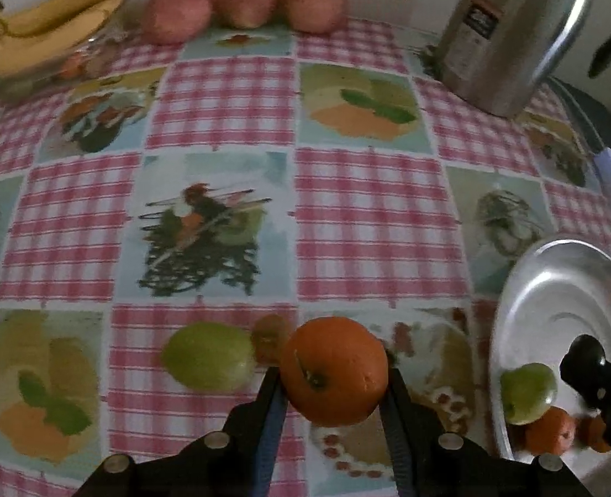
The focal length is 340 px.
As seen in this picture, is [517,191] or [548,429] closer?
[548,429]

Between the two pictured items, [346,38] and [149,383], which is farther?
[346,38]

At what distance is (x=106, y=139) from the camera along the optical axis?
0.245 meters

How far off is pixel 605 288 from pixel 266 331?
0.302 m

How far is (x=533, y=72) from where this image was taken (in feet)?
0.836

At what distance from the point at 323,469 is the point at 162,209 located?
0.198 m

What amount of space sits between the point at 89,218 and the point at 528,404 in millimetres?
324

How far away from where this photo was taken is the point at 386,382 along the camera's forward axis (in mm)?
99

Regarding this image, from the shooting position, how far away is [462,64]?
0.287 metres

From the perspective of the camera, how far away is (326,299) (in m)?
0.207

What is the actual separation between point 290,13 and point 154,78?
0.525 feet

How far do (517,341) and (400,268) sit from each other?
0.105m

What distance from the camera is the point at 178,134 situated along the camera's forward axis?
0.251 m

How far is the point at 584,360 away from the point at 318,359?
14.3 cm

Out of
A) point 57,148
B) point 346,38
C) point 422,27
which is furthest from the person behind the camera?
point 422,27

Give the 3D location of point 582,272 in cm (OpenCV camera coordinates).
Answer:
(24.4, 1.4, 22.7)

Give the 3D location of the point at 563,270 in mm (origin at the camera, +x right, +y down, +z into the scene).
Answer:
(218, 12, 227)

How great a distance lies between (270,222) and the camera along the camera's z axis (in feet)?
0.740

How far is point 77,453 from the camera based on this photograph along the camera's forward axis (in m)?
0.149

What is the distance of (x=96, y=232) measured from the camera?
212mm

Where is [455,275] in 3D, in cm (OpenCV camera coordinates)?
(10.6, 1.8, 22.4)

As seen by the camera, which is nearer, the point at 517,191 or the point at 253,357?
the point at 253,357

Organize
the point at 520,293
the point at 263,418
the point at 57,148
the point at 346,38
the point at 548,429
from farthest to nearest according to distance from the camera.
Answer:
the point at 346,38, the point at 57,148, the point at 520,293, the point at 548,429, the point at 263,418
